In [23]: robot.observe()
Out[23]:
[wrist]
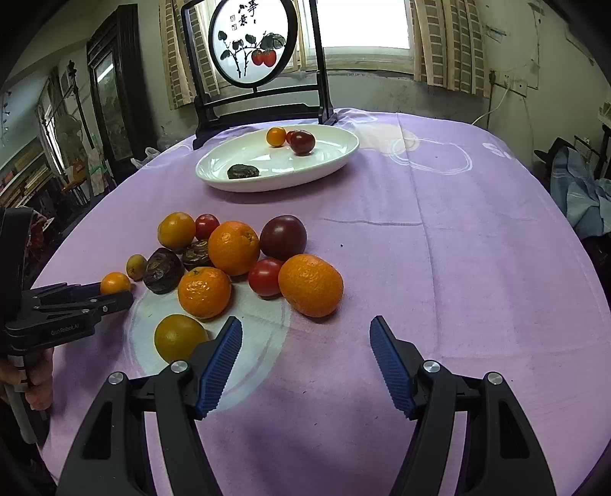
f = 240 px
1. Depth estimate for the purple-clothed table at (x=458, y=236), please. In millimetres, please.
196 millimeters.
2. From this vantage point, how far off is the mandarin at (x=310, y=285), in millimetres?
141 millimeters.
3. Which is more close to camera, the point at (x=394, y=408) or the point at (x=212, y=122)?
The point at (x=394, y=408).
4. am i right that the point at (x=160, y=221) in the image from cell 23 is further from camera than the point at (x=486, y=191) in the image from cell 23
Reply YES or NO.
YES.
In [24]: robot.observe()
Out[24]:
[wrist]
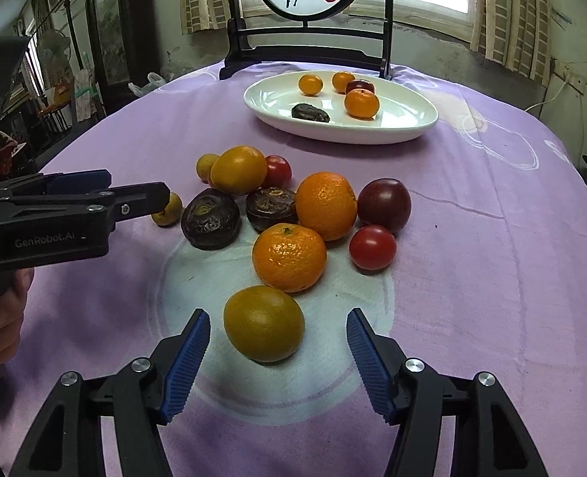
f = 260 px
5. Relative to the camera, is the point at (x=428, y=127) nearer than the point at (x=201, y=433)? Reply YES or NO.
NO.
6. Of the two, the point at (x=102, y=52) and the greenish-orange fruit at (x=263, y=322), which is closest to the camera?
The greenish-orange fruit at (x=263, y=322).
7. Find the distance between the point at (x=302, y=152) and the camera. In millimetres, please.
260 millimeters.
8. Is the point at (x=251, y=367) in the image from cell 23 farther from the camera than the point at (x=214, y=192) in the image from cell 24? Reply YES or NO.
NO.
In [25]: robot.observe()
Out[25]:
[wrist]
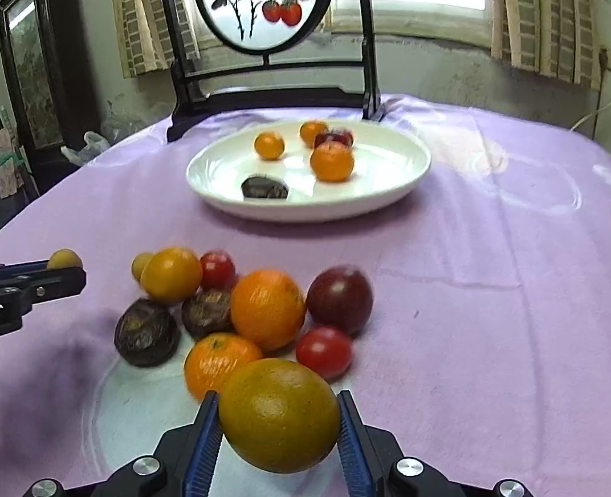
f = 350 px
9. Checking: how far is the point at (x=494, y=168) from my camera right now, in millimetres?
377 millimeters.
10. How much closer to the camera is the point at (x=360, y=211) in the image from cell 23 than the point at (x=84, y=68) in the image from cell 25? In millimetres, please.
1033 millimeters.
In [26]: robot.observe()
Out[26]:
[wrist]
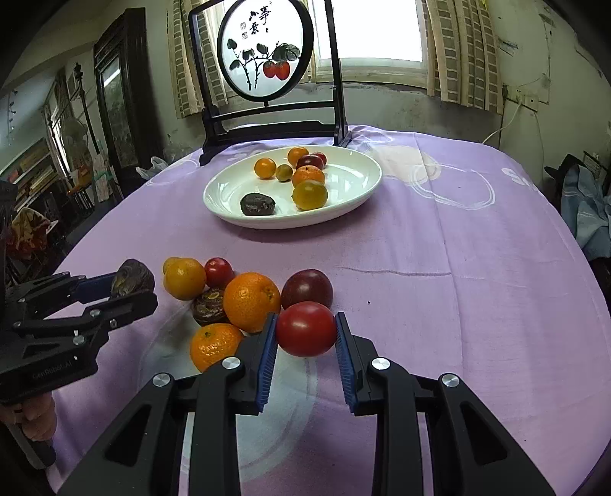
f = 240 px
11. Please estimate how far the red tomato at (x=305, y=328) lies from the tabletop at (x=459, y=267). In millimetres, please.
180 millimeters.
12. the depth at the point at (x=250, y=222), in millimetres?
238 millimeters.
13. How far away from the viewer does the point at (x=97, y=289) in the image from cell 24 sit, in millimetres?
158 millimeters.
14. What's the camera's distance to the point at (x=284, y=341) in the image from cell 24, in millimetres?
113 millimeters.
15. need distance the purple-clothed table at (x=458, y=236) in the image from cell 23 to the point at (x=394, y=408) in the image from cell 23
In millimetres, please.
170 millimeters.
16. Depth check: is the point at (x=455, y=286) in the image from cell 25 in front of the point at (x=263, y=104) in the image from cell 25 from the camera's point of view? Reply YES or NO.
YES.
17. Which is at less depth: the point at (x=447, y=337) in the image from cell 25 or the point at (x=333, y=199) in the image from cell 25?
The point at (x=447, y=337) in the image from cell 25.
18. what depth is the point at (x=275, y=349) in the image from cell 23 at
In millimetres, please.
149 millimeters.
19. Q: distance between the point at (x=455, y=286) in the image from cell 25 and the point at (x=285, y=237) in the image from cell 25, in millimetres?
141 millimeters.
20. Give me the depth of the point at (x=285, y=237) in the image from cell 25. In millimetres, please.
292 millimeters.
